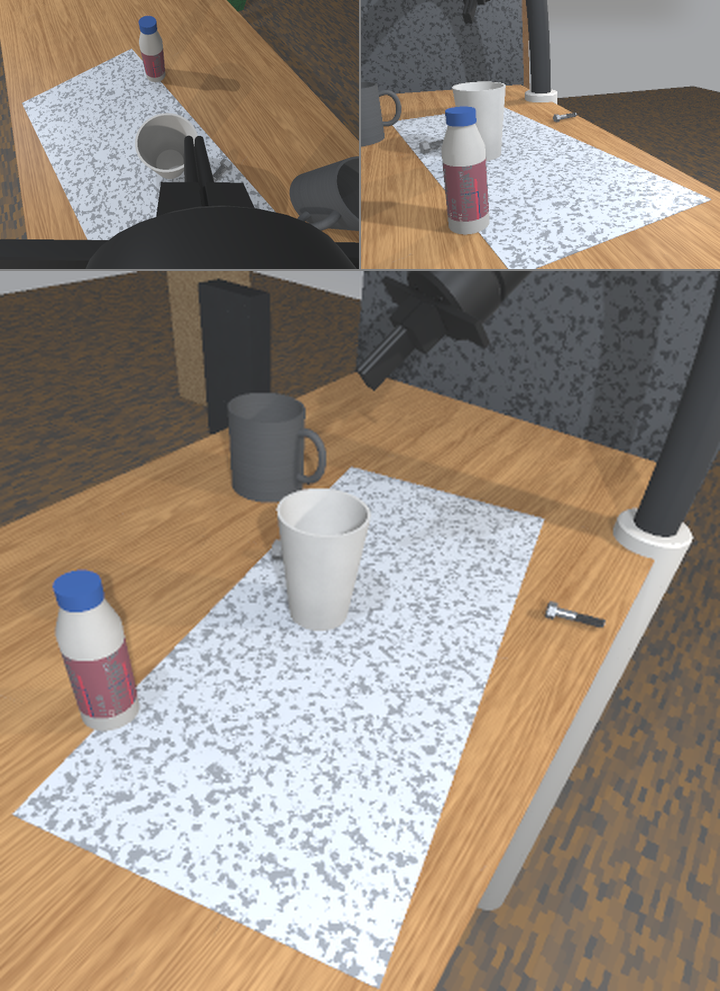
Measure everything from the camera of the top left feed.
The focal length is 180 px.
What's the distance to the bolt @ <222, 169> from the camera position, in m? 0.324 m.
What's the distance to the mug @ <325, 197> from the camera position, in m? 0.243 m.
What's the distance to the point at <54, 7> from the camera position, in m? 0.522 m.
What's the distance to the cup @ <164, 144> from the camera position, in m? 0.325 m.
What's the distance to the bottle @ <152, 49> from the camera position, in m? 0.336 m.
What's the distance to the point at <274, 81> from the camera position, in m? 0.422 m.
